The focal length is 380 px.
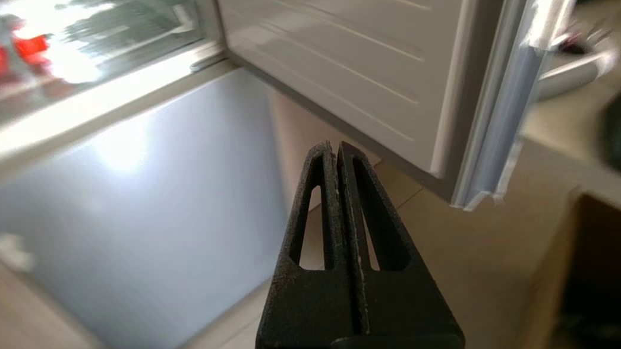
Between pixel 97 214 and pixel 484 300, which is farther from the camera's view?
pixel 484 300

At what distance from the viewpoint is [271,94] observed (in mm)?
928

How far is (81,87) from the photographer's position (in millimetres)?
713

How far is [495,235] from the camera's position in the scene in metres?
1.461

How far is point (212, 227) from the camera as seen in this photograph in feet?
3.347

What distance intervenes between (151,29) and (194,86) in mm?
144

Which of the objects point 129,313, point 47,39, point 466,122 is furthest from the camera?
point 129,313

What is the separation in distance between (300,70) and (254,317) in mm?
897

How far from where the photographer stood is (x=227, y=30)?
2.487 feet

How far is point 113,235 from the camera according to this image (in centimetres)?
82.6

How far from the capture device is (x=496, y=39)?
34.6 cm

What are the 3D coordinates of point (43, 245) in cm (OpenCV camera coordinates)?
(-51.9, 13.8, 73.1)

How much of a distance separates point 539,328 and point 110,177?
0.995m

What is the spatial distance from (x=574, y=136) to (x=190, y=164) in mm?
721

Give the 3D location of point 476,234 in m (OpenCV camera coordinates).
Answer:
(0.634, 0.227, 1.475)

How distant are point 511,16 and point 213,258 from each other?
961 millimetres

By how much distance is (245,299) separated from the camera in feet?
4.314

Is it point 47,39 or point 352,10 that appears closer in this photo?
point 352,10

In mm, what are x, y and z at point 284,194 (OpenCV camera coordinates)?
(-79, 61, 1158)

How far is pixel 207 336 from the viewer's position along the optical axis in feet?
4.049

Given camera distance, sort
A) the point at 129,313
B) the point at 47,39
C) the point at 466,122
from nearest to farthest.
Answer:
the point at 466,122
the point at 47,39
the point at 129,313

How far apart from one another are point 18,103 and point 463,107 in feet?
2.392

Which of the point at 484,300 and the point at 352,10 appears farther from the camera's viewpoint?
the point at 484,300
